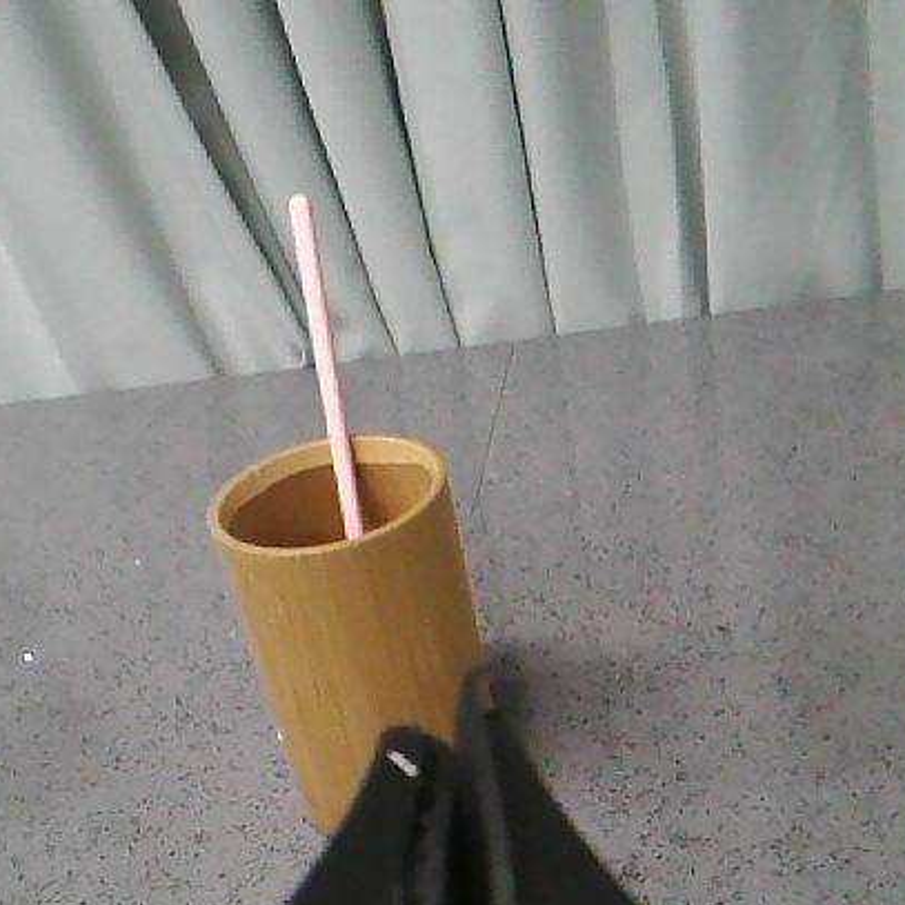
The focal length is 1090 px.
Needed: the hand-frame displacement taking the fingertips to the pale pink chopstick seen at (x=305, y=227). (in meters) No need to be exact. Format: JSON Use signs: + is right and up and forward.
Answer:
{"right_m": -0.05, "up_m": 0.03, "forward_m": 0.30}
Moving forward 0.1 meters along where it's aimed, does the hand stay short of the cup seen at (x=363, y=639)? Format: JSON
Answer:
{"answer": true}
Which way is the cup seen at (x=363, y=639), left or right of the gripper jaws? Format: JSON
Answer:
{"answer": "left"}
